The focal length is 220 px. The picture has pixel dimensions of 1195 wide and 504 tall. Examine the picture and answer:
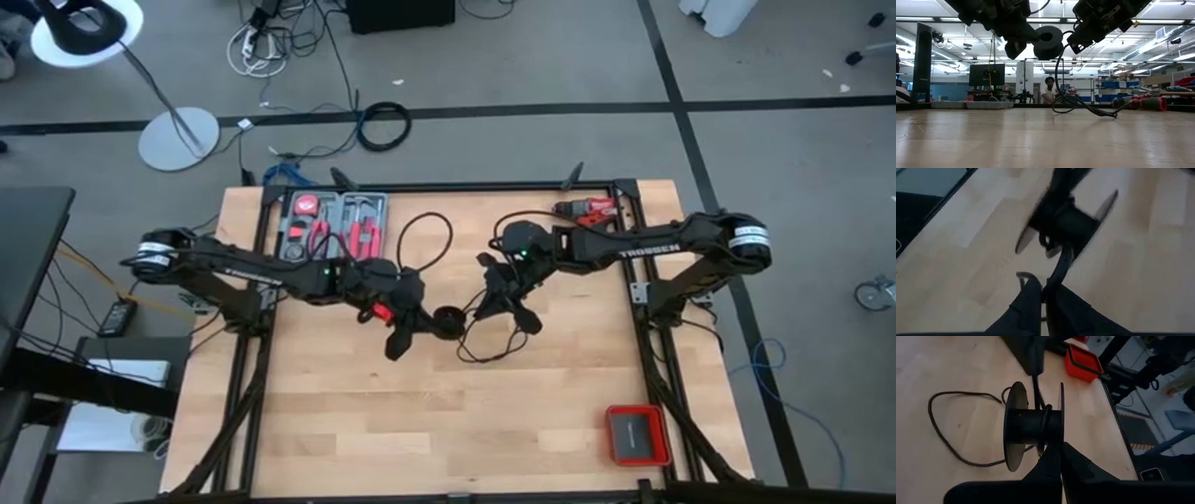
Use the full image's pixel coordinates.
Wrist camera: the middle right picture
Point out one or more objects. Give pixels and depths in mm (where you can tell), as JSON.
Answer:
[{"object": "cord", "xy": [1058, 275]}, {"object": "spool", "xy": [1065, 221], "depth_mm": 140}]

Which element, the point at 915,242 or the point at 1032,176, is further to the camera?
the point at 1032,176

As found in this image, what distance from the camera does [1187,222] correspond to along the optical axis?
0.332 m

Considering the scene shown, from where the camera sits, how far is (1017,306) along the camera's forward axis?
0.244 ft

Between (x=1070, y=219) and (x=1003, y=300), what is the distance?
18.3 cm

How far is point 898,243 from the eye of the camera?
349 mm

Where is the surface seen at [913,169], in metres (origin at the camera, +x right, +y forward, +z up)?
(-1.304, 2.016, 0.823)

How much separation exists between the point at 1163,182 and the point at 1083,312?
395 millimetres

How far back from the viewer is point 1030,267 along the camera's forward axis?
0.312 meters

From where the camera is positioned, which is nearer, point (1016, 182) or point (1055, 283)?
point (1055, 283)

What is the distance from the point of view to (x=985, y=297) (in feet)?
0.955

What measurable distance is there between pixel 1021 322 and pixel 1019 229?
30.4 centimetres

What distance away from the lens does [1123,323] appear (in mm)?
254

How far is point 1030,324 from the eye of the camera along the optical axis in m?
0.062

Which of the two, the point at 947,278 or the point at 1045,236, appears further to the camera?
the point at 947,278

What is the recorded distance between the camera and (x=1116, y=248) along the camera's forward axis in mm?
317

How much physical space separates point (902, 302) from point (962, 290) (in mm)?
93

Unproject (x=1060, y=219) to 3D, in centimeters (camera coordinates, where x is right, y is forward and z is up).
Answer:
(0.9, 14.0, 2.0)
